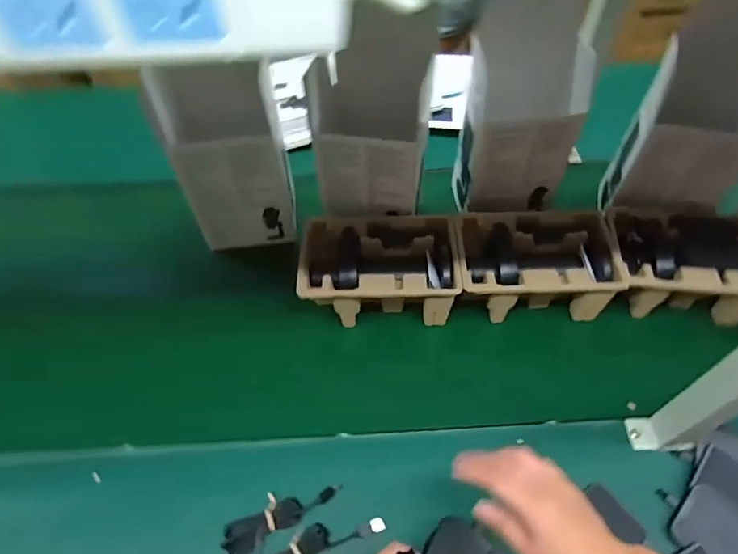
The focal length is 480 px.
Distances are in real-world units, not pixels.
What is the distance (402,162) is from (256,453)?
45.3cm

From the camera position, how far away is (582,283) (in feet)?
2.106

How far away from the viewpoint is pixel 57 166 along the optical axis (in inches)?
41.51

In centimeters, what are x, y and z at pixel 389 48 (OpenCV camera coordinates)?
(3.1, -33.6, 70.3)

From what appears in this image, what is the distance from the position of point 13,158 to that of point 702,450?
4.360 feet

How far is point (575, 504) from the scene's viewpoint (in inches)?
15.78

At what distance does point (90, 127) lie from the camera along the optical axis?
1039 mm

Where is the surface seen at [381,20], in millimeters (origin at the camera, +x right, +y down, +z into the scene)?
(18, -364, 679)

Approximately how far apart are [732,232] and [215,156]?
0.761m

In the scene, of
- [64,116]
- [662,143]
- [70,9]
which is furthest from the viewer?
[64,116]

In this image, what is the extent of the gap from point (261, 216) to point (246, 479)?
0.395 meters

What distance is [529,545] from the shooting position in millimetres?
387

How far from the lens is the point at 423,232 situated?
72.6cm

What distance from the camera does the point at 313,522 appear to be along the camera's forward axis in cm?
57.1

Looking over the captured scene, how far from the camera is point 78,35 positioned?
0.561 ft

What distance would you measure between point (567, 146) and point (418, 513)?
57.6cm

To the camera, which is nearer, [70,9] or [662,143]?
[70,9]

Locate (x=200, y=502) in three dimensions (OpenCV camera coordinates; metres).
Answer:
(-0.219, 0.294, 0.635)

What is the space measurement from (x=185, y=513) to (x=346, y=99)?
62.0 centimetres

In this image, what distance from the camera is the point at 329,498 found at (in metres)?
0.590

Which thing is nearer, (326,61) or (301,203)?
(326,61)

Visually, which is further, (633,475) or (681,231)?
(681,231)

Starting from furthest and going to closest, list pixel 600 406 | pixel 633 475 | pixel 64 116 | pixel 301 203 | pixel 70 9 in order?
pixel 64 116, pixel 301 203, pixel 600 406, pixel 633 475, pixel 70 9
